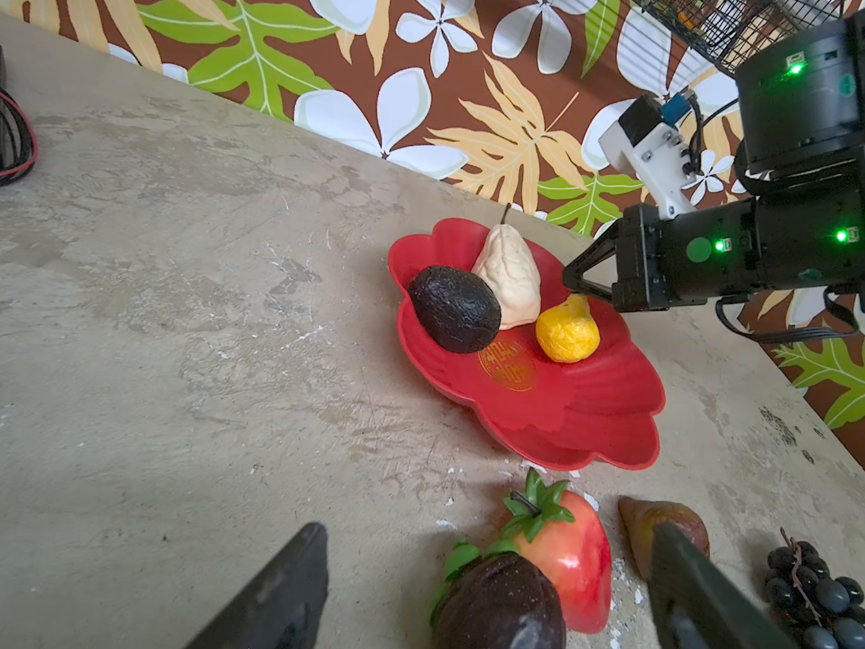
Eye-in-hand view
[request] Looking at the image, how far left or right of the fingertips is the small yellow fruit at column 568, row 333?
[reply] 7.6 cm right
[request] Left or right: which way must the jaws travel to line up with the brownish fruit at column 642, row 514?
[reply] right
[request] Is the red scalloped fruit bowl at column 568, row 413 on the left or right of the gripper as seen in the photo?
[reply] right
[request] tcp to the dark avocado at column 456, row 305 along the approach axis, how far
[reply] roughly 21.9 cm
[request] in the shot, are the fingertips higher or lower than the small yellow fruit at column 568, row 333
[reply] lower
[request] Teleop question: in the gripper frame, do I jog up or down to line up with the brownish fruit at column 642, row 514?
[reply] down
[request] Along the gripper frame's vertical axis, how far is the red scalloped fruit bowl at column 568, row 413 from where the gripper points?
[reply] 14.8 cm down
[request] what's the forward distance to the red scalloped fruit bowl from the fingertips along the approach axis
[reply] roughly 22.5 cm
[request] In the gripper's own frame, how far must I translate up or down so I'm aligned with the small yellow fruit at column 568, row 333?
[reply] 9.8 cm down
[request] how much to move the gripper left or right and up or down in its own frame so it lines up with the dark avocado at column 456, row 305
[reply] 2.1 cm left, 4.7 cm down
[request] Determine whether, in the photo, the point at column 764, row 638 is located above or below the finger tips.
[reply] below
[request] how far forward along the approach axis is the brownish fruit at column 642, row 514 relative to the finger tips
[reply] roughly 13.5 cm
